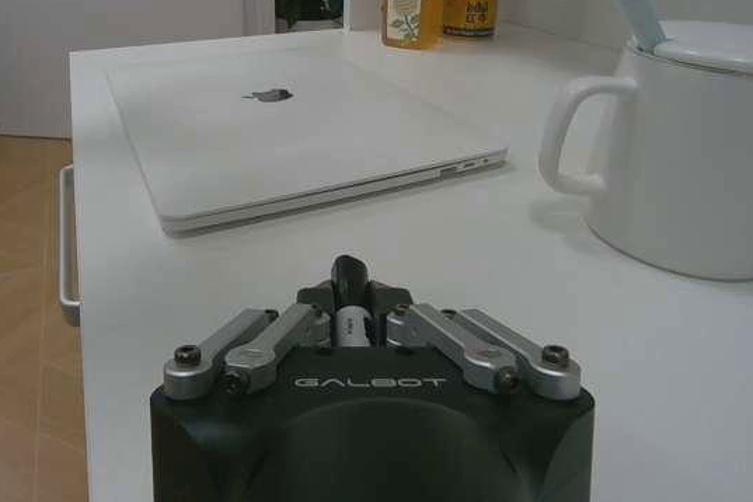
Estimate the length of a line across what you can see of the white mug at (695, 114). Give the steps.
True span ≈ 11.6 cm
Endpoints: (638, 258), (732, 24)
Span in pixels = √((732 - 638)² + (258 - 24)²) = 252 px
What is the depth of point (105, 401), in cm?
17.9
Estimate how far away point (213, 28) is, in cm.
216.2
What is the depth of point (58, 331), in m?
1.183
